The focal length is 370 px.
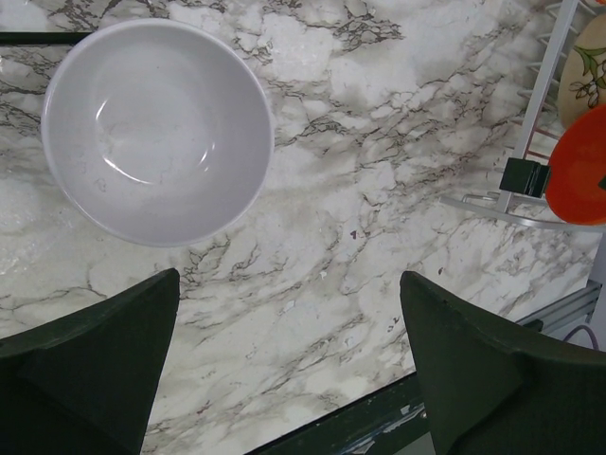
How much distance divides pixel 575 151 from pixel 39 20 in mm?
412

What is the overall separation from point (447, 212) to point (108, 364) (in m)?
0.377

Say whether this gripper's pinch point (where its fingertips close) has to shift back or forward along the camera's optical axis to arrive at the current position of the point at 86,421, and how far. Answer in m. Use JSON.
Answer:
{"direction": "back", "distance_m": 0.064}

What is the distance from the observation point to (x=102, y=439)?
0.092 meters

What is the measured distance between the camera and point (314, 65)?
26.8 centimetres

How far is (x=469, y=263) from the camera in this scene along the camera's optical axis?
1.512 ft

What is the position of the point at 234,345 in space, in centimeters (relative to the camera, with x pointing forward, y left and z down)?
(31.0, 6.0, 9.5)

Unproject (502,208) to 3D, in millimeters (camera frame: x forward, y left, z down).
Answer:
(342, -182, -22)

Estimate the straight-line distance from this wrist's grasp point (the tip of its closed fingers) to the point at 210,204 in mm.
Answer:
97

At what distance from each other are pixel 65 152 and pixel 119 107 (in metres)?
0.047

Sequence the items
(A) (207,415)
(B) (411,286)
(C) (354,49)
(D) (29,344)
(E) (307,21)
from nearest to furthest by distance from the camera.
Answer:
(D) (29,344) → (B) (411,286) → (E) (307,21) → (C) (354,49) → (A) (207,415)

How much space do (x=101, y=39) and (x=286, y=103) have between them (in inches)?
5.18

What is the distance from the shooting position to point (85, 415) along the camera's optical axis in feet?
0.280

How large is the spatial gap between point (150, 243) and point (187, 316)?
10.5cm

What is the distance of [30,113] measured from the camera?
19.2cm

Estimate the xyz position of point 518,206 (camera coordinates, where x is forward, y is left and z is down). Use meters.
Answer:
(0.482, -0.277, -0.034)

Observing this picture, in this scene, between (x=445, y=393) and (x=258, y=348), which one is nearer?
(x=445, y=393)

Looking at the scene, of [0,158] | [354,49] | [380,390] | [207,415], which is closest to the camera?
[0,158]

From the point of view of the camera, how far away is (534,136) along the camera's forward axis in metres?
0.451

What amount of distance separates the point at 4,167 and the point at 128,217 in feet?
0.223

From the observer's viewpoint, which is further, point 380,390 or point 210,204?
point 380,390

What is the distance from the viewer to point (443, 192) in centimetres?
39.2

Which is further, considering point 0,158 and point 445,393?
point 0,158

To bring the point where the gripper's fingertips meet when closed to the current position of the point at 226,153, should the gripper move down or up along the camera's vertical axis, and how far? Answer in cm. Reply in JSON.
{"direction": "up", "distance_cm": 6.8}

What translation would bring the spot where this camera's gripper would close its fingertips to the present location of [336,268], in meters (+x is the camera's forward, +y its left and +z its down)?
(0.195, -0.035, 0.015)

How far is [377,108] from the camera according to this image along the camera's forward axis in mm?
310

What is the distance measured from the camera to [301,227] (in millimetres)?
308
